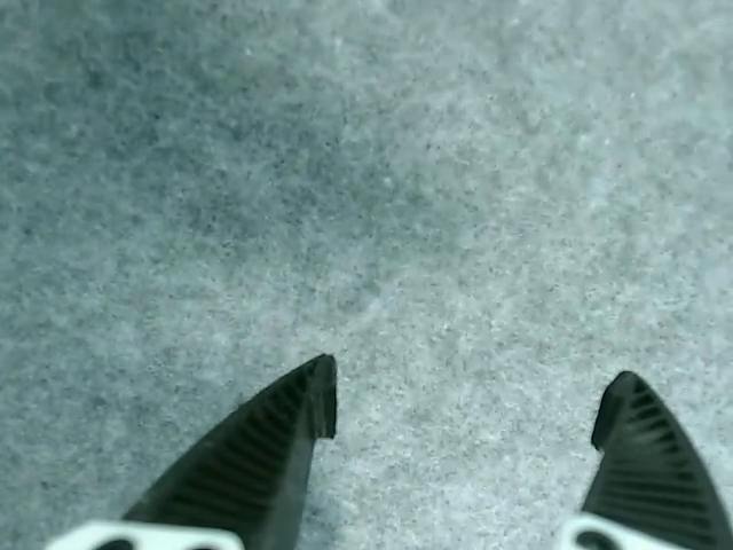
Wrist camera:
Question: How far is point (x=401, y=144) away from point (x=617, y=68)?
[1] 7 cm
[2] 10 cm
Answer: 1

Question: How far off is point (x=142, y=92) from whoever took this picture?
[1] 15 cm
[2] 32 cm
Answer: 1

Question: How far from the camera would you say point (x=268, y=170) is?
[1] 16 cm
[2] 8 cm
[3] 4 cm
Answer: 1

Question: Could you tell me how far apart point (x=142, y=92) and point (x=97, y=481) really are?
[1] 37 cm
[2] 12 cm
[3] 7 cm
[4] 21 cm
Answer: 2

Question: Please tell me the depth of point (x=617, y=68) as seen from the camera.
[1] 8 cm
[2] 11 cm
[3] 16 cm
Answer: 3

